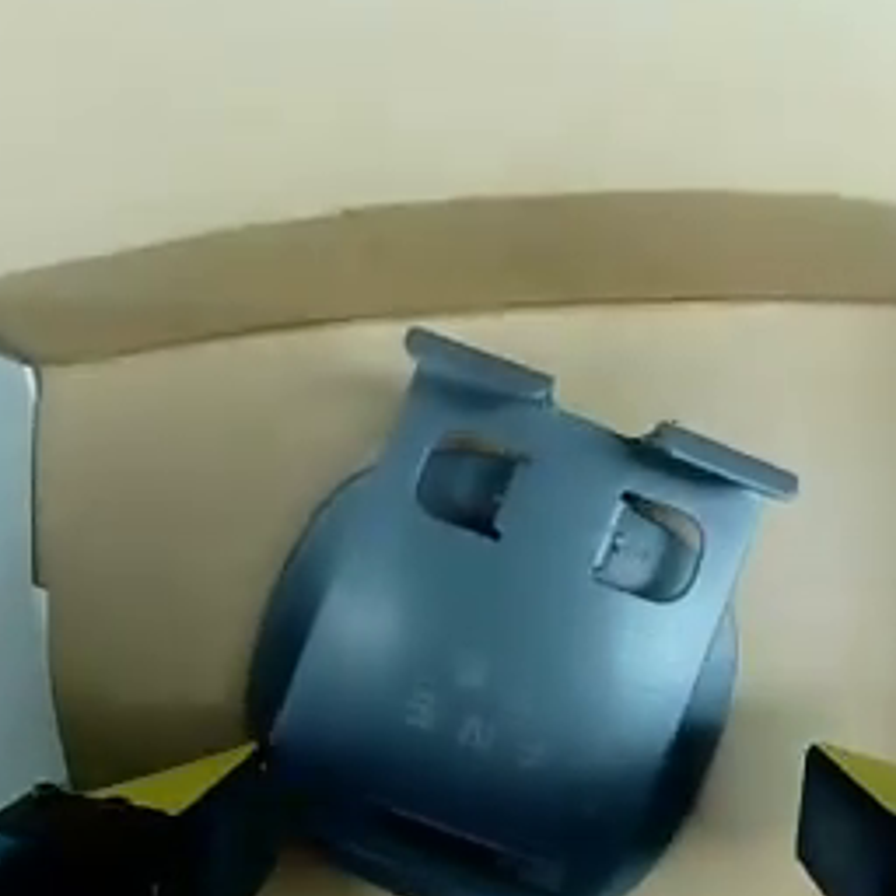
* **the grey metal phone stand at column 491, row 673 span across:** 84 millimetres.
* **the grey metal phone stand at column 491, row 673 camera distance:** 117 millimetres.
